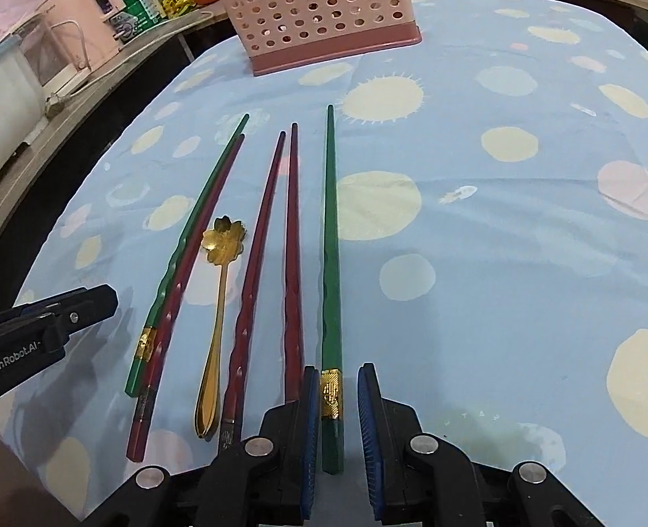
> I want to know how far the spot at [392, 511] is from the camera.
6.0 cm
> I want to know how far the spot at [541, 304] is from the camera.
12.4 cm
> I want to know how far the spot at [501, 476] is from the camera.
6.5 cm
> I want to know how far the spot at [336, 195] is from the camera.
19.4 cm
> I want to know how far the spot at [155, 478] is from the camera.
6.1 cm
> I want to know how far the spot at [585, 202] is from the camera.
14.3 cm
